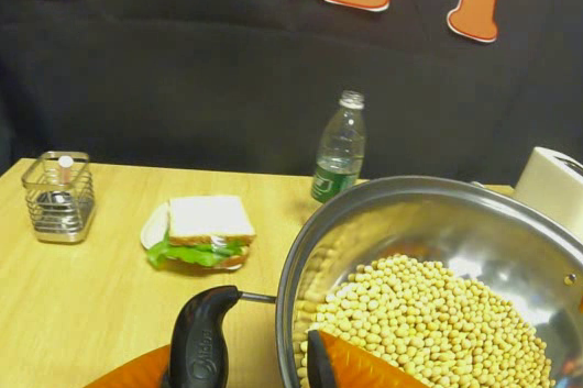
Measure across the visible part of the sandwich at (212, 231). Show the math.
True span ≈ 11.1 cm
Endpoints: (164, 231), (254, 231)
Span in pixels = 254 - 164 = 90 px
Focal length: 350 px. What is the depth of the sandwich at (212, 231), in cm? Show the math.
Depth = focal length × true span / span in pixels = 350 × 11.1 / 90 = 43.2 cm
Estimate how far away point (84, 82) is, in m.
0.619
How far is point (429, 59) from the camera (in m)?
0.605
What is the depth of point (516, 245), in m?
0.217
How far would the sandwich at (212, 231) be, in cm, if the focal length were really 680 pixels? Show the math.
Depth = focal length × true span / span in pixels = 680 × 11.1 / 90 = 83.9 cm
